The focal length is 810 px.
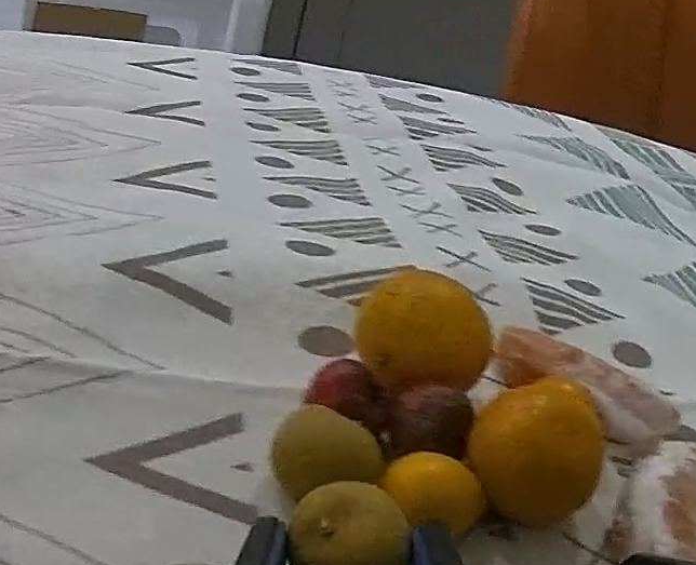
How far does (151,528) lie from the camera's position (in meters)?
0.181

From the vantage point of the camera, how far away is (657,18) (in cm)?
83.5

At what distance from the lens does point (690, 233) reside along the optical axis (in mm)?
435

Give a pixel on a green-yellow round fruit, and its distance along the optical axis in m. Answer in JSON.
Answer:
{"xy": [348, 545], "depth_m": 0.137}

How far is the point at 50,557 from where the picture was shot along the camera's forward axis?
164 millimetres

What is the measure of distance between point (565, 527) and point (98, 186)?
0.735 ft

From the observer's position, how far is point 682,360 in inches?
12.18

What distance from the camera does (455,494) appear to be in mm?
195

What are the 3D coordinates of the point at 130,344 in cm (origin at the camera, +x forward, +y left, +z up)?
(23.7, 6.6, -1.8)

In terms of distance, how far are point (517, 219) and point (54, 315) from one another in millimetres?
233

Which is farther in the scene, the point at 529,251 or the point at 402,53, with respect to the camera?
the point at 402,53

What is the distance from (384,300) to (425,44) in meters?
1.590

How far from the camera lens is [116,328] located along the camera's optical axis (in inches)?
9.47

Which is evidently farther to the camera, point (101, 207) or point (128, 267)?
point (101, 207)

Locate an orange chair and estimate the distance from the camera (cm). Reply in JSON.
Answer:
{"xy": [663, 46], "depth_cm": 85.2}

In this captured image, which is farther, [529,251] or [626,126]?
[626,126]

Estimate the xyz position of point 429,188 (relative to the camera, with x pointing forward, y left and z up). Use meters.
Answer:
(0.392, -0.040, 0.046)

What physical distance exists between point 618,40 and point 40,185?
2.241 ft

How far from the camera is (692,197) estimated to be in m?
0.487
